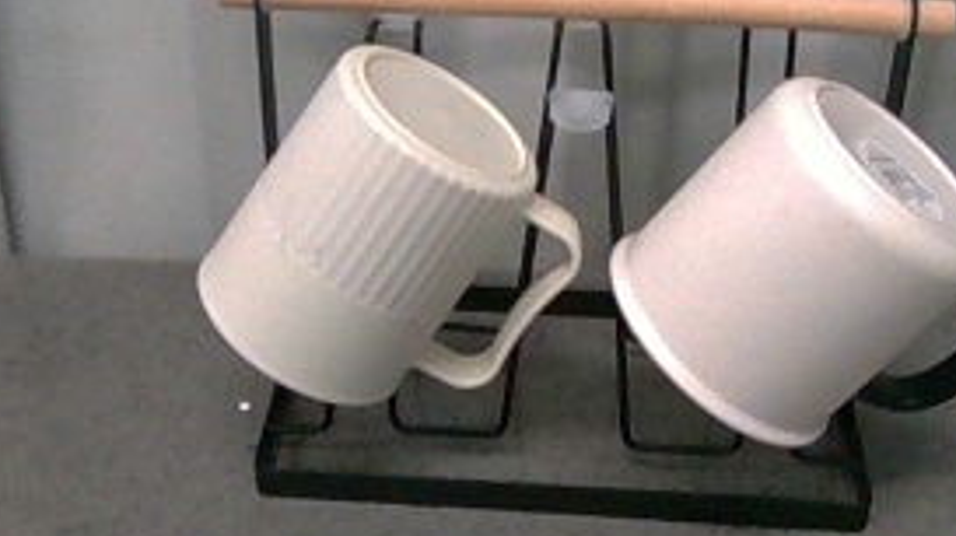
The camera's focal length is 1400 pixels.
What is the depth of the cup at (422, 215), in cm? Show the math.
True span ≈ 11.3 cm
Edge pixels: (302, 391), (495, 111)
Apparent span = √((495 − 302)² + (391 − 111)²) = 340 px
Distance from the camera = focal length × true span ÷ apparent span = 1400 × 11.3 ÷ 340 = 46.5 cm
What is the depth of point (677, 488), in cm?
51.2
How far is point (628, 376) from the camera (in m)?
0.520
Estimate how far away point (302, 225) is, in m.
0.440
